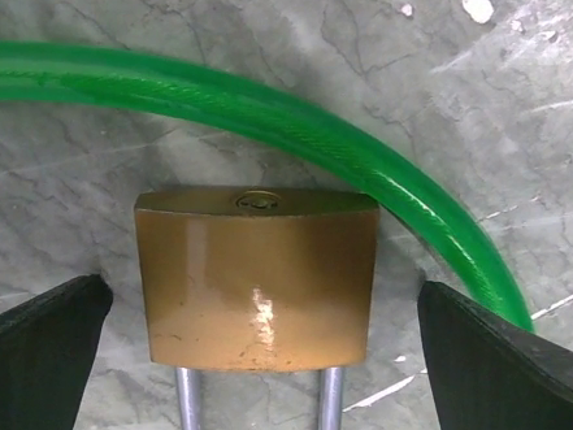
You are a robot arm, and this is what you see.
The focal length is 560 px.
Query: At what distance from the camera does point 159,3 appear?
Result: 0.122 metres
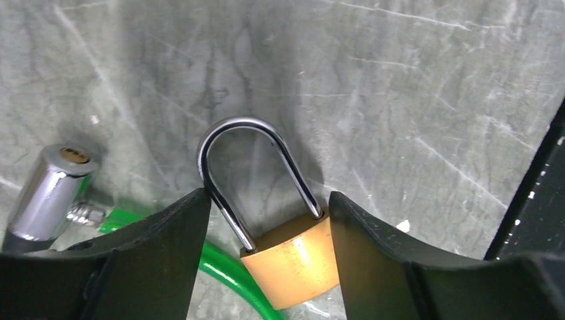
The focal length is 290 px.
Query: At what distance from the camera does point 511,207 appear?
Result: 0.193 metres
